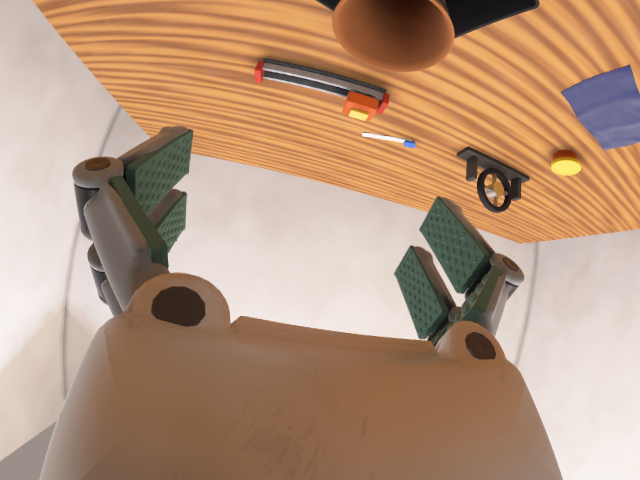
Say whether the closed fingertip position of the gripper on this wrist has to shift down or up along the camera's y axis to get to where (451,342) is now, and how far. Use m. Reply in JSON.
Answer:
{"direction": "down", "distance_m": 0.034}

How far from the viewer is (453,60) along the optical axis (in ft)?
1.109

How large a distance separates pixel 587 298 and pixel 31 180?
129.96 inches

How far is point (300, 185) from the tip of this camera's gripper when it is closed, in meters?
1.502

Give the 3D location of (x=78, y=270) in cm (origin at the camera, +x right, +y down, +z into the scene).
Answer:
(-154.6, 19.5, 134.7)

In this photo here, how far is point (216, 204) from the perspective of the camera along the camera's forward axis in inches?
59.82

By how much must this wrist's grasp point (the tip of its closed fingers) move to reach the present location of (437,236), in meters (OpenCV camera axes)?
(0.058, 0.012, -0.009)

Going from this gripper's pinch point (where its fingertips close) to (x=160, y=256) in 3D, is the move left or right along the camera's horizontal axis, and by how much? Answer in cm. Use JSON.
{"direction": "left", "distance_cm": 2.5}

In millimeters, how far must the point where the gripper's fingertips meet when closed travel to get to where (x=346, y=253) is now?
1483

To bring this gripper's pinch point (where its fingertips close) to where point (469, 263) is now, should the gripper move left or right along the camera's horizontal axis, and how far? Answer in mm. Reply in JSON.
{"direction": "right", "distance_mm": 62}

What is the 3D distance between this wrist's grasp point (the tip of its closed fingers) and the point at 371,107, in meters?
0.387

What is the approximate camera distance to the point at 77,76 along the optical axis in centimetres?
96.1

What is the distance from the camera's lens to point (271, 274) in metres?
1.531

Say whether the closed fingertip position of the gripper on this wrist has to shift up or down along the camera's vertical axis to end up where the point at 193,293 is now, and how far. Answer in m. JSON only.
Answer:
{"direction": "down", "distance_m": 0.022}

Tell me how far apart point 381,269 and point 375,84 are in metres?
1.279

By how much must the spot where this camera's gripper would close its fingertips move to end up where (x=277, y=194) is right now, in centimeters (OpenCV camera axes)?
(-23.4, -24.3, 144.5)

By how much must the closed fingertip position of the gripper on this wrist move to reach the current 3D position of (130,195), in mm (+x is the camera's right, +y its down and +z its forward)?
(-39, 3, -73)

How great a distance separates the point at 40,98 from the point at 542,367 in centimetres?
342.8

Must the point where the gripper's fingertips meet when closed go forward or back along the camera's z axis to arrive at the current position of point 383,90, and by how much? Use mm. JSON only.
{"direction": "forward", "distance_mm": 324}

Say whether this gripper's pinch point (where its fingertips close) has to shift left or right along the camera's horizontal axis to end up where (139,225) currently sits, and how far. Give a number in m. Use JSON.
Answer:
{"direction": "left", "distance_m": 0.031}
